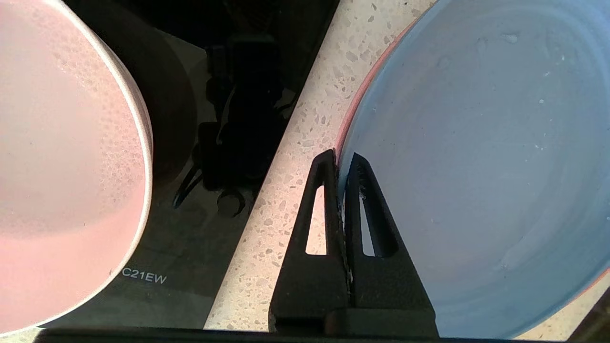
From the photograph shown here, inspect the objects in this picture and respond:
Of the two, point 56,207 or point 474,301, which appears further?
point 474,301

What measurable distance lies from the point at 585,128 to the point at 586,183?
1.35 inches

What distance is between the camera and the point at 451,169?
0.532 ft

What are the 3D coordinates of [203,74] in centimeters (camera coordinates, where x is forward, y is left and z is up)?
(13.5, 4.5, 4.4)

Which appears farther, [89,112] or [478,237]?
[478,237]

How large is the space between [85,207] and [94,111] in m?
0.04

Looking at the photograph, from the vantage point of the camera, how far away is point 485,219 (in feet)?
0.58

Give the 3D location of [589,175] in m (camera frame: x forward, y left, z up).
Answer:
(0.179, -0.164, 0.000)

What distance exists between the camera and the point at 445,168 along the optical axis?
16.1cm

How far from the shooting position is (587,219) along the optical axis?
0.604 feet

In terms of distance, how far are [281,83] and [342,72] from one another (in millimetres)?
30

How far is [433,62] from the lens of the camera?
0.14 meters

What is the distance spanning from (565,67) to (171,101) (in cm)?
19.1

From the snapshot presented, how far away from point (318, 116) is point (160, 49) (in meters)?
0.07

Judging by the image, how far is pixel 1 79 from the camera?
11.5 centimetres

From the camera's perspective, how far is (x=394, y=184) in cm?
15.7

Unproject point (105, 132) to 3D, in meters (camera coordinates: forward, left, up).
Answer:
(0.131, 0.086, 0.018)

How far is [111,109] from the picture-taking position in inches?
5.06

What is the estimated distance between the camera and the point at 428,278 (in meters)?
0.18

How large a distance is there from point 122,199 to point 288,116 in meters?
0.08
